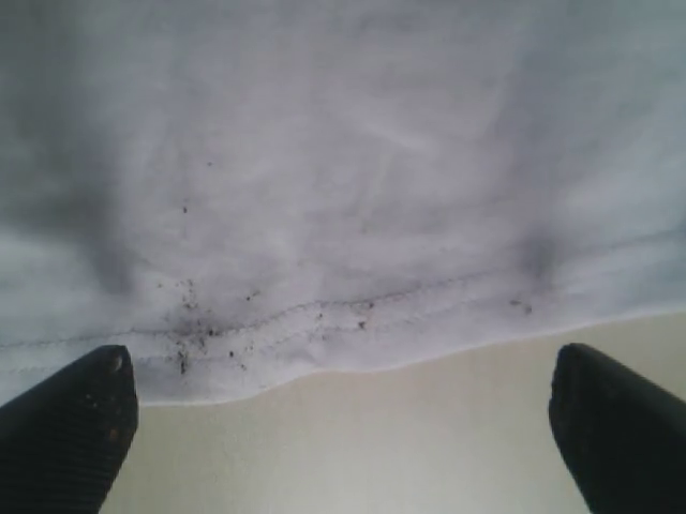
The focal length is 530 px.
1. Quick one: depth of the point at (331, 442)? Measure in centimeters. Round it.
15 cm.
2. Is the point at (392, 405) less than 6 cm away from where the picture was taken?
No.
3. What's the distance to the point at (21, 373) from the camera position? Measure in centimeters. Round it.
13 cm.
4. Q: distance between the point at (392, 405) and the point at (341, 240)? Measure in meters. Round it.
0.05 m.
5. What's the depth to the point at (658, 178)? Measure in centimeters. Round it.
13 cm.
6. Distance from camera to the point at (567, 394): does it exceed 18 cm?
No.
